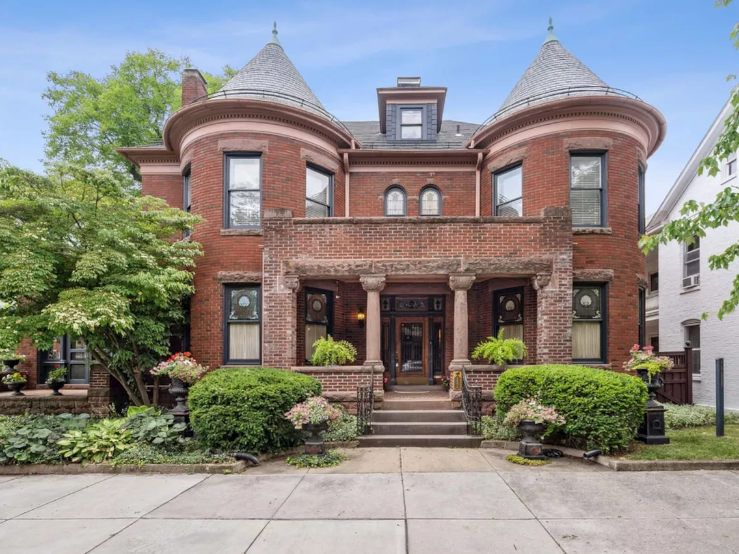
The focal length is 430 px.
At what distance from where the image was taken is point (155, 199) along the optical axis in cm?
1020

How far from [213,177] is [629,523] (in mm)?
11035

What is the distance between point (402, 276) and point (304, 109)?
5.34m

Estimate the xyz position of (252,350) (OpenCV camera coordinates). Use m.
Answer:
(-2.96, 1.86, 10.84)

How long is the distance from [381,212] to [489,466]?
7918mm

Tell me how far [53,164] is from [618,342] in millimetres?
13831

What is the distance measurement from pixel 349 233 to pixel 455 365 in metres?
3.92

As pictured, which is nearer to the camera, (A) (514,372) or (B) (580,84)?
(A) (514,372)

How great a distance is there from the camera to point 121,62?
20767 mm

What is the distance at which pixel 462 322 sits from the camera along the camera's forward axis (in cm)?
989

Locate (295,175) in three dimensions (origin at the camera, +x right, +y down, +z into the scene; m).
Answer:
(-1.99, -2.73, 11.52)

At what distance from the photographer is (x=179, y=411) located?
8.18 metres

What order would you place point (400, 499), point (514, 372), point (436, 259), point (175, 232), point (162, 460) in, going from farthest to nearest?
point (175, 232) → point (436, 259) → point (514, 372) → point (162, 460) → point (400, 499)

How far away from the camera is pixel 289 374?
8630 mm

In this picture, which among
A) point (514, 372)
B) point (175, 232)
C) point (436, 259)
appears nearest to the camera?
point (514, 372)

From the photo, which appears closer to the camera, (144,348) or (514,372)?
(514,372)

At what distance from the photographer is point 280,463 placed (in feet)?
23.6

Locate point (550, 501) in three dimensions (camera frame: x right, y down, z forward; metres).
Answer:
(2.28, 2.82, 5.34)

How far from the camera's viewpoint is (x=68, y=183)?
9.68 meters

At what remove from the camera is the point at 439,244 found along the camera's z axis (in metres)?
10.0

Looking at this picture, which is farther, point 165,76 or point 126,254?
point 165,76

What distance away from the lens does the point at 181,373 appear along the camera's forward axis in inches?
338

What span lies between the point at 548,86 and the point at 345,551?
39.9 ft
